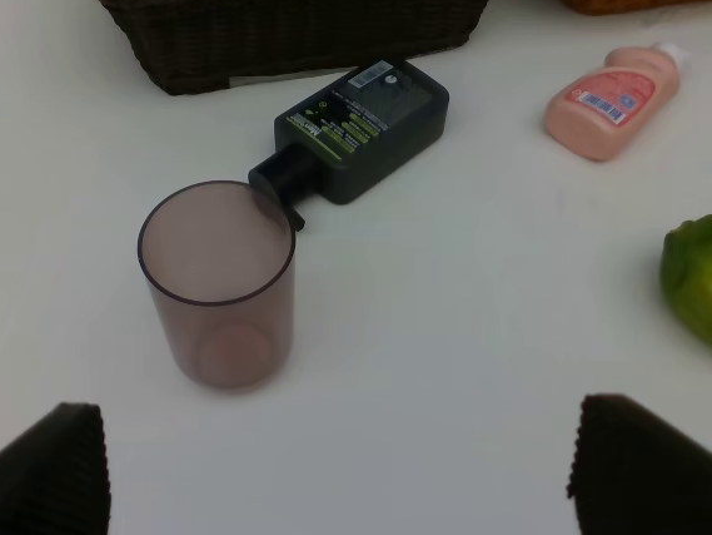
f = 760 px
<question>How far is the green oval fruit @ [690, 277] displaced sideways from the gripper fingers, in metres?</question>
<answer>right by 0.19 metres</answer>
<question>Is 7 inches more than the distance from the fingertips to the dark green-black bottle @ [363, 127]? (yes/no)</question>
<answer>no</answer>
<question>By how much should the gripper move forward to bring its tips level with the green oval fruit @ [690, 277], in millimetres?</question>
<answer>252 millimetres</answer>
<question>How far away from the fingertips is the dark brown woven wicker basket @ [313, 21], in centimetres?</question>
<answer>42 centimetres</answer>
